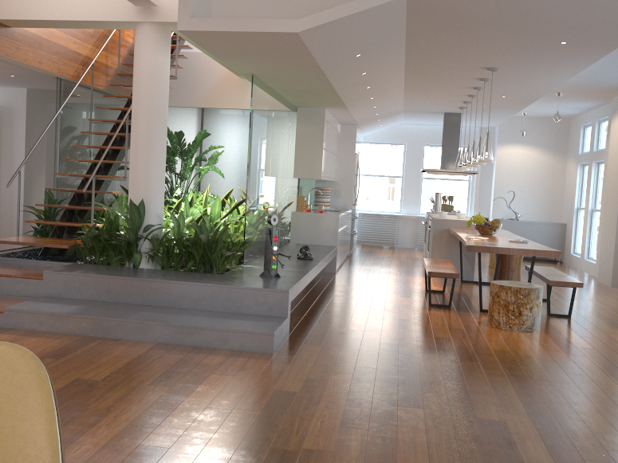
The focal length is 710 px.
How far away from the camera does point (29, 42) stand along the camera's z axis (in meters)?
7.08

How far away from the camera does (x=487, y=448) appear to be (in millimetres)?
3435

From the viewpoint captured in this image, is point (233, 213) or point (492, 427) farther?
point (233, 213)

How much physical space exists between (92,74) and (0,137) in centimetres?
241

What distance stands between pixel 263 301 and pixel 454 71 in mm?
3735

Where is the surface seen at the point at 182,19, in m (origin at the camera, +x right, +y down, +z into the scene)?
(-0.91, -1.52, 5.04)

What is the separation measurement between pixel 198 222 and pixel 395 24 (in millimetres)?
2718

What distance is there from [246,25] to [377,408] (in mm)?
2774

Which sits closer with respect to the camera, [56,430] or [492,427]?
[56,430]

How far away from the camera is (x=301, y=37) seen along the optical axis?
16.7ft

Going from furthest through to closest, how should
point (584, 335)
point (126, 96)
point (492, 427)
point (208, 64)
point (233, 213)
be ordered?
1. point (208, 64)
2. point (126, 96)
3. point (233, 213)
4. point (584, 335)
5. point (492, 427)

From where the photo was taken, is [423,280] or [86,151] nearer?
[86,151]

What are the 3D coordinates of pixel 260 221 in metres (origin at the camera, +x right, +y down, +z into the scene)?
(-0.54, -0.11, 7.77)

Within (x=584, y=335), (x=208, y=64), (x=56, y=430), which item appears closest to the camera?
(x=56, y=430)

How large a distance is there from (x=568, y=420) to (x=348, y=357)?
5.21 ft

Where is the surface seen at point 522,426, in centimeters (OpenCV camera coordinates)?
(113, 103, 379)

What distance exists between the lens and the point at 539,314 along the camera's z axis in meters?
6.48

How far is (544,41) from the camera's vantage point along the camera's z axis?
611cm

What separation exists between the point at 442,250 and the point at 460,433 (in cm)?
643

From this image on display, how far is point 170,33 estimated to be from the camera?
638 centimetres

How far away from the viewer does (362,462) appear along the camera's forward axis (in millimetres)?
3145

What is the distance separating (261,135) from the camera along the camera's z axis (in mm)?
7504

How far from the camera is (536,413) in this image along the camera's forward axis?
4.03m
